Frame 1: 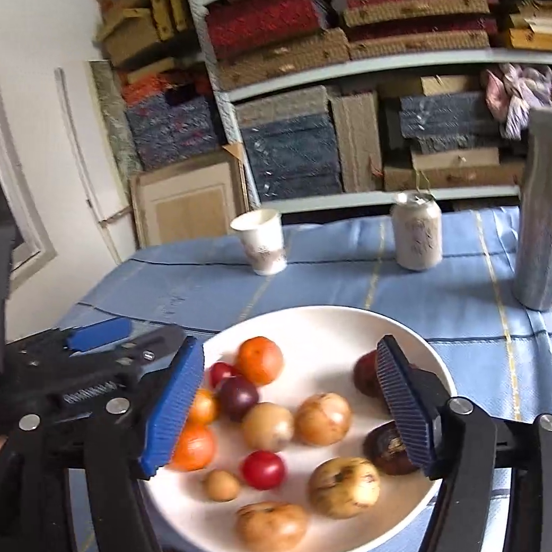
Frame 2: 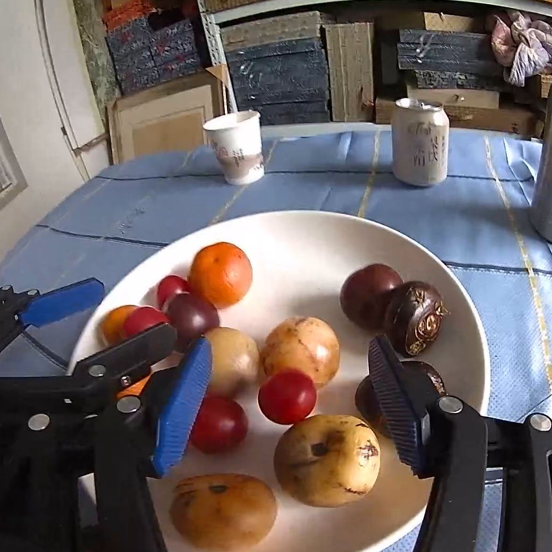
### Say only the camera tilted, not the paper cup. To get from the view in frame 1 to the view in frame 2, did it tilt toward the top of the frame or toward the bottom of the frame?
Toward the bottom of the frame

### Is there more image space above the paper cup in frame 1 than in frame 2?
Yes

